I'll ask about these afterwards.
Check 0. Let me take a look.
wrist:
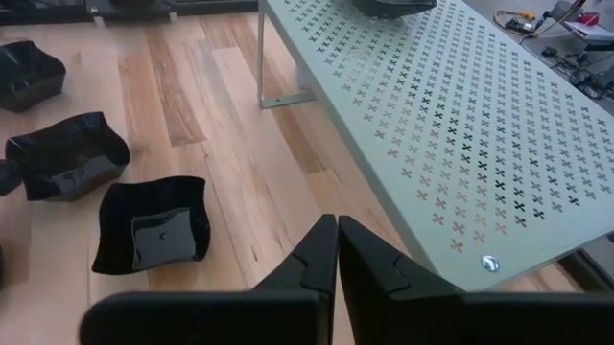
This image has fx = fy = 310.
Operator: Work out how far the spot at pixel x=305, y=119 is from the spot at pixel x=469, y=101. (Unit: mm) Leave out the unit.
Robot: 222
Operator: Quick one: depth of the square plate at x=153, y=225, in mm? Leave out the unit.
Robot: 296
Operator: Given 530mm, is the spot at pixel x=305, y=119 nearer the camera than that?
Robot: Yes.
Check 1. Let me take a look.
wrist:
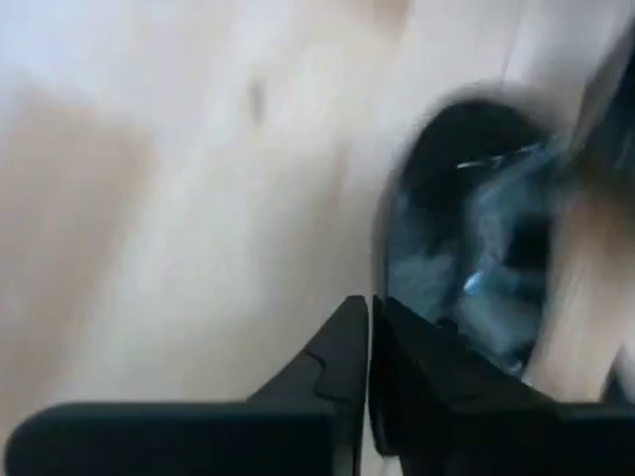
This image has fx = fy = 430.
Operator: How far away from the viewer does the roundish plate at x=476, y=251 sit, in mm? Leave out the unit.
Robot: 129
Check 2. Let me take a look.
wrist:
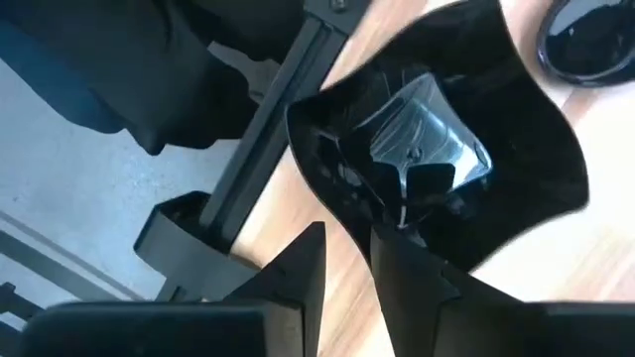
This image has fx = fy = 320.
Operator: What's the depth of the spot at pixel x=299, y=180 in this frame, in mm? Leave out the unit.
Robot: 150
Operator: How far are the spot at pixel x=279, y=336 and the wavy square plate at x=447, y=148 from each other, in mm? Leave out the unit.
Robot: 114
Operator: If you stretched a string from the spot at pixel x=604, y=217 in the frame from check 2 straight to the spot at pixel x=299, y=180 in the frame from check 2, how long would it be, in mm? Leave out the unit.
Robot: 140
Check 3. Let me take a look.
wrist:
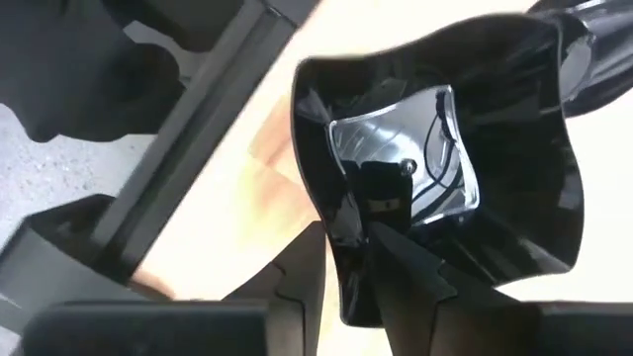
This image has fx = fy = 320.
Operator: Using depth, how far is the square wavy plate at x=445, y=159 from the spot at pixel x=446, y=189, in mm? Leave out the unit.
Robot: 10
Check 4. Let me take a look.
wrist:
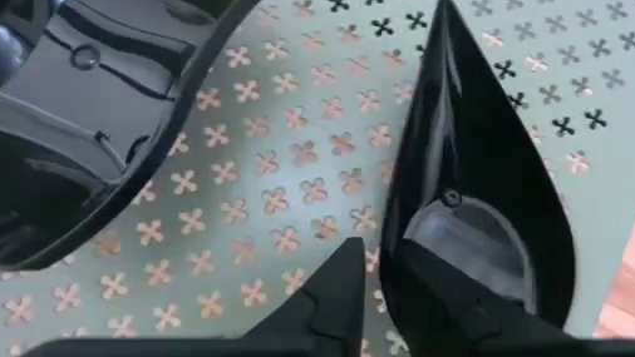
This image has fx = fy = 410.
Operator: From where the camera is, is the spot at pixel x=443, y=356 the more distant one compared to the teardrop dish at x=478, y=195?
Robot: No.
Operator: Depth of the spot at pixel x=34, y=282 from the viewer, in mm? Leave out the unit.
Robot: 108
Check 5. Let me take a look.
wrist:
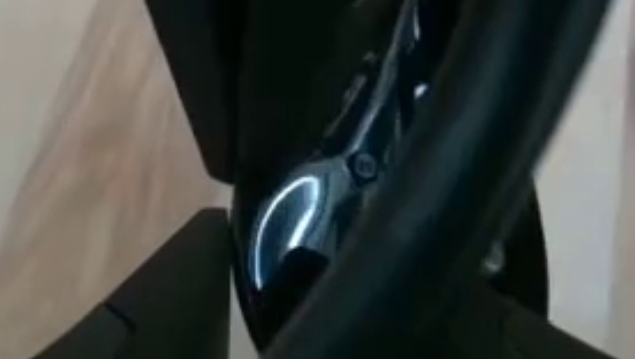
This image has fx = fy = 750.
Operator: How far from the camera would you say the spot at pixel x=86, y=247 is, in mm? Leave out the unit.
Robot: 168
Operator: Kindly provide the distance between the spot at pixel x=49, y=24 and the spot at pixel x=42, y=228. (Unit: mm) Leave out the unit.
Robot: 56
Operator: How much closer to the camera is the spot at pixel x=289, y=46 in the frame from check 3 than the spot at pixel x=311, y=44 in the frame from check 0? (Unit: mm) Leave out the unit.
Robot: 134
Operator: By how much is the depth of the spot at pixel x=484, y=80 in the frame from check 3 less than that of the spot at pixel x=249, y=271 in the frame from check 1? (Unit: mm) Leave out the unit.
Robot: 22
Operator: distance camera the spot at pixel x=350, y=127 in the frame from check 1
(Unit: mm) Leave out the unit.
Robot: 143
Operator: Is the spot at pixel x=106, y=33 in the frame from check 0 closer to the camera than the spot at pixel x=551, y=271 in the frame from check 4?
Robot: No.
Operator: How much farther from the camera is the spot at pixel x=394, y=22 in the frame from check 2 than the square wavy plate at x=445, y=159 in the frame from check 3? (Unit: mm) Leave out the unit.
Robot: 30
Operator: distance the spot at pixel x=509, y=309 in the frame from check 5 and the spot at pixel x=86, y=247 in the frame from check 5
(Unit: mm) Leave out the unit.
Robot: 114
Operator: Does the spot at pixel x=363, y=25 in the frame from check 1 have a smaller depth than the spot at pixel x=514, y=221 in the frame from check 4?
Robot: No.
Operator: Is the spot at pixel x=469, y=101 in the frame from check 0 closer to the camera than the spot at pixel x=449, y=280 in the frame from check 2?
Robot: No.
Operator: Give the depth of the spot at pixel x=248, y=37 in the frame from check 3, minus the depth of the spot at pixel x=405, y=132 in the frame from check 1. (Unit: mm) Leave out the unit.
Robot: -33
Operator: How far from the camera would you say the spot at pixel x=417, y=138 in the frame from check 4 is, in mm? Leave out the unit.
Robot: 104
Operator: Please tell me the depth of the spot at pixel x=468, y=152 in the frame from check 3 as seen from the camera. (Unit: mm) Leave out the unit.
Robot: 110
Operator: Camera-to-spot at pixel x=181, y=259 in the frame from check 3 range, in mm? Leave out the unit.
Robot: 123
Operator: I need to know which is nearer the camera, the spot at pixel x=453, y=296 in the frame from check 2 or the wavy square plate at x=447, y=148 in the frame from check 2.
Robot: spot at pixel x=453, y=296 in the frame from check 2
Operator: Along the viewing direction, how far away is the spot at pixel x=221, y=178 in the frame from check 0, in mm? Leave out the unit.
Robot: 343
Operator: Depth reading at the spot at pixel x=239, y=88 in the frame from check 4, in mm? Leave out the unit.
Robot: 120
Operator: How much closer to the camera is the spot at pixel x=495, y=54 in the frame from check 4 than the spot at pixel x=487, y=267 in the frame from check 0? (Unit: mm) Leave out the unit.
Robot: 27
